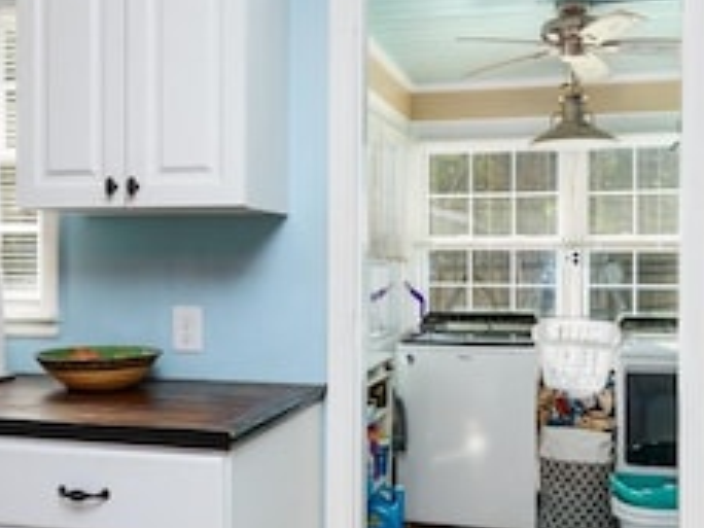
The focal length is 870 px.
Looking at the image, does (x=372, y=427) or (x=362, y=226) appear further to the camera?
(x=372, y=427)

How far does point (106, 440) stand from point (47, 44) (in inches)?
40.4

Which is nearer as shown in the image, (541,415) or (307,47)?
(307,47)

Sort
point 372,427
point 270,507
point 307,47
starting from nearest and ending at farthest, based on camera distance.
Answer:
point 270,507 < point 307,47 < point 372,427

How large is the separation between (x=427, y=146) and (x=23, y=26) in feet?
10.5

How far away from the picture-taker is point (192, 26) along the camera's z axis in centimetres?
206

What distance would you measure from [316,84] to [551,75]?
2.91 metres

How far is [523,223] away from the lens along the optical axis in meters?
4.94

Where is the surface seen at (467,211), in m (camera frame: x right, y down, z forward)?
(0.66, -0.30, 5.03)

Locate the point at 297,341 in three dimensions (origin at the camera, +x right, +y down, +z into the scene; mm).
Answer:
(-146, 208, 2323)

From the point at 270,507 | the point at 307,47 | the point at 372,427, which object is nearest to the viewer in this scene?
the point at 270,507

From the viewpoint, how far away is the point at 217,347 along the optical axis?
239 centimetres

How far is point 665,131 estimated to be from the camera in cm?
477

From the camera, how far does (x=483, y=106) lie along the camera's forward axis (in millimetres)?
5064

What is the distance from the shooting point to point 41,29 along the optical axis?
7.09 feet

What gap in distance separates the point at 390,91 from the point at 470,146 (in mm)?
631

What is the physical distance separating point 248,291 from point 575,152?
9.86 feet

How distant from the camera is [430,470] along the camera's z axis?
426 centimetres

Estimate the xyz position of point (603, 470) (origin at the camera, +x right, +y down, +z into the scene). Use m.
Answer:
(1.15, 0.95, 3.98)

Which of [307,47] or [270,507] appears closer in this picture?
[270,507]

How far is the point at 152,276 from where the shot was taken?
8.03 ft

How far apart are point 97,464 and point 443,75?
365 centimetres

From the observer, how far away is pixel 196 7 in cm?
206
